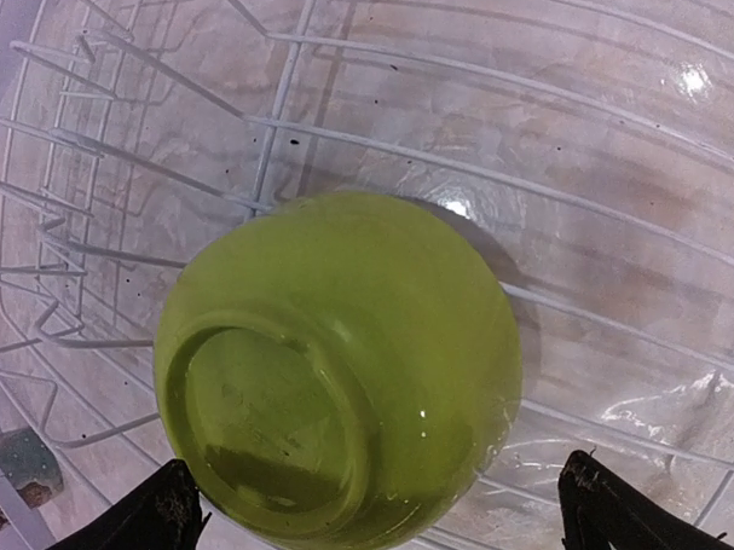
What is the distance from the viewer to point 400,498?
0.08 meters

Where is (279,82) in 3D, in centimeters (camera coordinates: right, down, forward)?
(-3.7, -8.1, 16.5)

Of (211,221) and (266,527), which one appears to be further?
(211,221)

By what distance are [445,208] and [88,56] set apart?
0.837 feet

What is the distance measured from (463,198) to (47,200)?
0.28 meters

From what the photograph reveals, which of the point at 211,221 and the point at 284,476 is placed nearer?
the point at 284,476

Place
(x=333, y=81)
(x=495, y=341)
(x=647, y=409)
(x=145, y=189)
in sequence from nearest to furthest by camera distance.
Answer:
1. (x=495, y=341)
2. (x=647, y=409)
3. (x=333, y=81)
4. (x=145, y=189)

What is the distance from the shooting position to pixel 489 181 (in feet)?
0.46

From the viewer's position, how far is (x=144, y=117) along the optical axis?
0.20 meters

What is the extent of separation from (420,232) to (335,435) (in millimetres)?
53

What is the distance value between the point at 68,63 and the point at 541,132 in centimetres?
30.8

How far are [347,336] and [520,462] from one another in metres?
0.11

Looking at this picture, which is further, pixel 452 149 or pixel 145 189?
pixel 145 189

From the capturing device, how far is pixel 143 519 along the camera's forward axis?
7.0 centimetres

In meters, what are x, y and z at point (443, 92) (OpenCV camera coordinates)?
(0.027, -0.065, 0.141)

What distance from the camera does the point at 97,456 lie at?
0.26m

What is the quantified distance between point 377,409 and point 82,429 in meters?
0.30

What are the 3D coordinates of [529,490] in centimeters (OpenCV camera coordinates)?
(6.3, 8.5, 14.5)

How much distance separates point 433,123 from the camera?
0.14 metres

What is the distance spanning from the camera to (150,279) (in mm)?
207

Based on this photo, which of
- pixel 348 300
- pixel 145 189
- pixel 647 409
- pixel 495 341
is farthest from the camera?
pixel 145 189

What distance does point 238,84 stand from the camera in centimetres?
17.3

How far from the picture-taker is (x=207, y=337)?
3.59 inches
